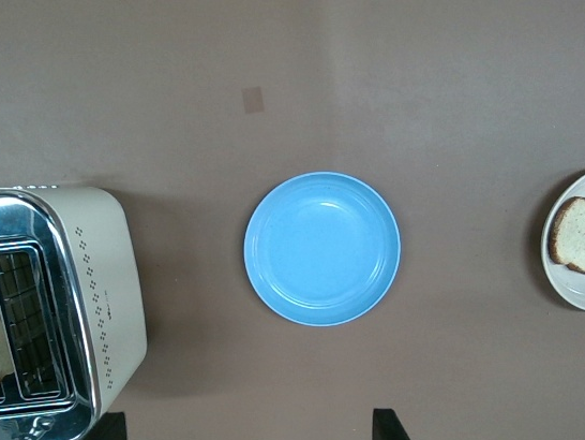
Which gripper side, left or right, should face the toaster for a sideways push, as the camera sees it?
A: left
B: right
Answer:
A
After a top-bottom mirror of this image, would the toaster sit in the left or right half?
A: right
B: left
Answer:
B
